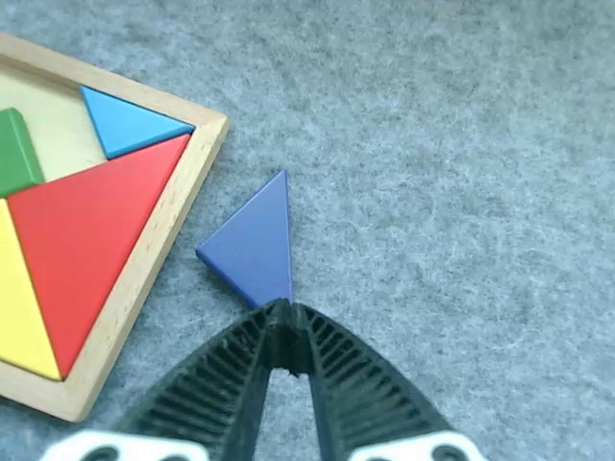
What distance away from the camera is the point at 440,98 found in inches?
7.73

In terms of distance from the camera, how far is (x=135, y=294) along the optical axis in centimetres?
14.9

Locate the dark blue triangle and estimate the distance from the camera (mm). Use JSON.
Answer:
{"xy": [255, 246], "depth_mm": 157}

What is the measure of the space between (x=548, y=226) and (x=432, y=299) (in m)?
0.061

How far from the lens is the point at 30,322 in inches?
5.64

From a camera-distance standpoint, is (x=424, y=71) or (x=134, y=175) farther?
(x=424, y=71)

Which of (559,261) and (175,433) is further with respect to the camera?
(559,261)

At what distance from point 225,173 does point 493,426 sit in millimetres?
139

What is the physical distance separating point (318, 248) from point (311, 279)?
0.013 m

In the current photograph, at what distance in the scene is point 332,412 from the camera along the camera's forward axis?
0.277 feet

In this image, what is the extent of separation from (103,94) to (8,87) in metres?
0.042

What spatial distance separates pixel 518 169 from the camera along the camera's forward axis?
0.622 feet

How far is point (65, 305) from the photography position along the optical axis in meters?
0.146

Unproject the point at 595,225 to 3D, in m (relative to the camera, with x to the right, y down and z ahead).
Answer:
(0.117, -0.002, 0.185)

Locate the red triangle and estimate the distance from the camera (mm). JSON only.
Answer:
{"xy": [96, 230], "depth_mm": 154}

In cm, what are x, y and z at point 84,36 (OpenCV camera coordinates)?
(-10.2, -8.4, 18.8)

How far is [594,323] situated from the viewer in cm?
17.2

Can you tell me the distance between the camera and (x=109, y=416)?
146mm

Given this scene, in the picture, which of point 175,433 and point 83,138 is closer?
point 175,433
